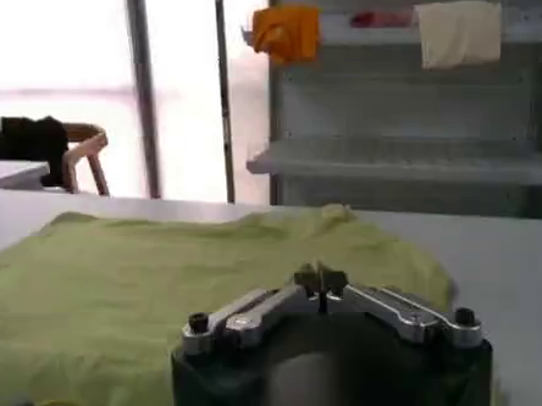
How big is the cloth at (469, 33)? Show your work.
True span ≈ 19.3 cm
Endpoints: (420, 36), (501, 32)
Span in the image = sqrt((501 - 420)^2 + (36 - 32)^2) = 81 px
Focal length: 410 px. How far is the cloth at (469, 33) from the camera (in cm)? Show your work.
Depth = focal length * true span / span in the image = 410 * 19.3 / 81 = 97.7 cm
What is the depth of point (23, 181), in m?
0.879
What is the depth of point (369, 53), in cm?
139.3
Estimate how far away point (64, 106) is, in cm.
201.1
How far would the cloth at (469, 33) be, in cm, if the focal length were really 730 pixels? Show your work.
Depth = focal length * true span / span in the image = 730 * 19.3 / 81 = 173.9 cm
